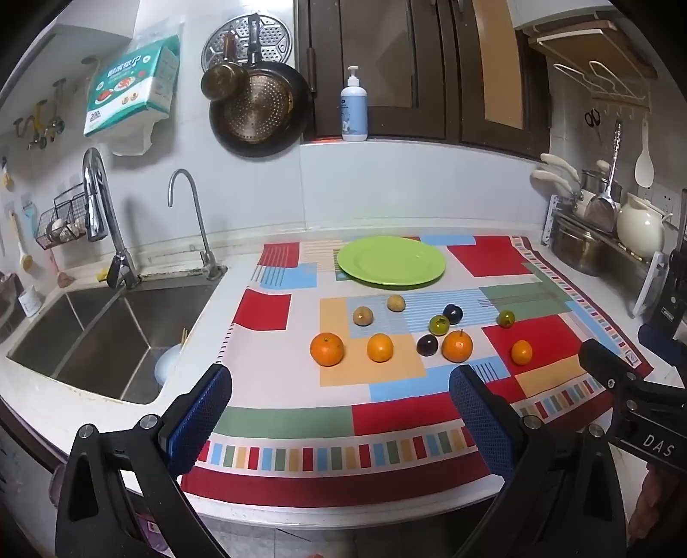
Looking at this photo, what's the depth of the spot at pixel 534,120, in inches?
19.9 inches.
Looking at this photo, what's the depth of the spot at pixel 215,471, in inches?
7.4 inches.
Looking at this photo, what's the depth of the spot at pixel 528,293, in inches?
16.5 inches.
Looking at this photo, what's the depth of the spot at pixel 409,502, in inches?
6.5 inches.
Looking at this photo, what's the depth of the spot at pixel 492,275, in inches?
19.0 inches.
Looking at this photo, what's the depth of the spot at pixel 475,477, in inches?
6.8 inches.
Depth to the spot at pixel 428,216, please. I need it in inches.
24.1 inches.
